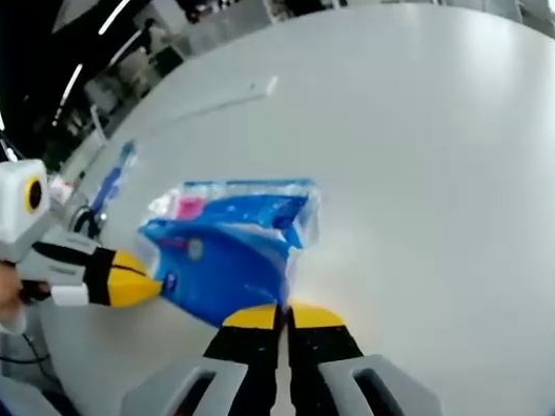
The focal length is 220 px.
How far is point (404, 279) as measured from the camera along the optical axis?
0.106 meters

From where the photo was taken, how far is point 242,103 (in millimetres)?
289

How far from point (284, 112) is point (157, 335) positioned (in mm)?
257

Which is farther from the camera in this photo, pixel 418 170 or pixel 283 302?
pixel 418 170

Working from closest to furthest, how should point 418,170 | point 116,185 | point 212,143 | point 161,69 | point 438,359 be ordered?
point 438,359
point 418,170
point 212,143
point 116,185
point 161,69

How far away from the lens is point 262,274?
125 millimetres

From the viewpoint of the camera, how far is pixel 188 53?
6.499 feet

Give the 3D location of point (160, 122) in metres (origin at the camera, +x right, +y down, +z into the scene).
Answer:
(-0.258, -0.186, 0.414)

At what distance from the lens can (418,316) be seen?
0.092 metres

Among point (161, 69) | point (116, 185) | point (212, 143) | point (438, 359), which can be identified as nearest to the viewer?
point (438, 359)

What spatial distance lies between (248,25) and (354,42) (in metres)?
0.701

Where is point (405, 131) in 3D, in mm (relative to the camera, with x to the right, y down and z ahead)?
(107, -63, 157)

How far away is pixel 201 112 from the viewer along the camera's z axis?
1.089 feet

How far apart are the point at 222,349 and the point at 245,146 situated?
0.197 metres

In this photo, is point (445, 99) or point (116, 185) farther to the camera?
point (116, 185)

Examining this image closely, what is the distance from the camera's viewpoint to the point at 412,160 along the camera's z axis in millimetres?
141

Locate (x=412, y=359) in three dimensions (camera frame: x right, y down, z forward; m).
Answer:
(0.070, 0.080, 0.080)

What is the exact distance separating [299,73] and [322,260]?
0.271 metres

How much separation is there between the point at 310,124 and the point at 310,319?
6.95 inches

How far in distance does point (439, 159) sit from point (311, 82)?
0.190 meters

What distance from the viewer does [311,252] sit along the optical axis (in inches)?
5.44

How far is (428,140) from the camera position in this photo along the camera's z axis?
14.4 cm

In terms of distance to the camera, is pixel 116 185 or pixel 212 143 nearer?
pixel 212 143
